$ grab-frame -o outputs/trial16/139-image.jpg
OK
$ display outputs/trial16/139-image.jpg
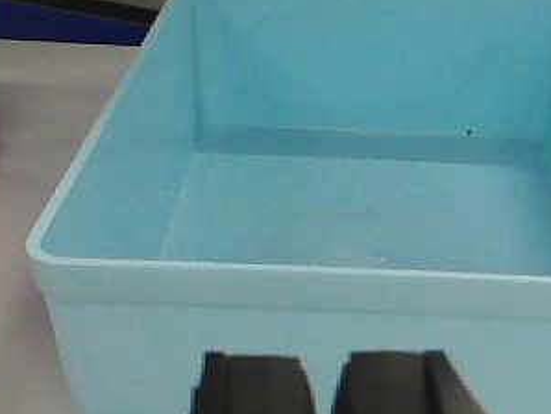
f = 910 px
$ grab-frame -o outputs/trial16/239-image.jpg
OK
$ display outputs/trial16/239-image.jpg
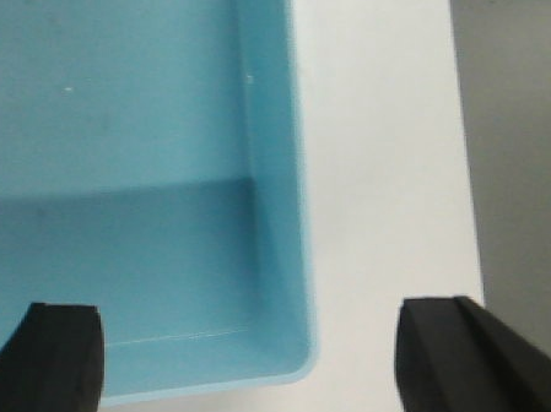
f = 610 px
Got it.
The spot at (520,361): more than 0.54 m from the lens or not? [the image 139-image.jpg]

nope

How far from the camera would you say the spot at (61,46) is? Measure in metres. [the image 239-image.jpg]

I'd estimate 0.336 m.

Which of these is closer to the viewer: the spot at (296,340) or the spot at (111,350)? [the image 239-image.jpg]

The spot at (296,340), by the look of it.

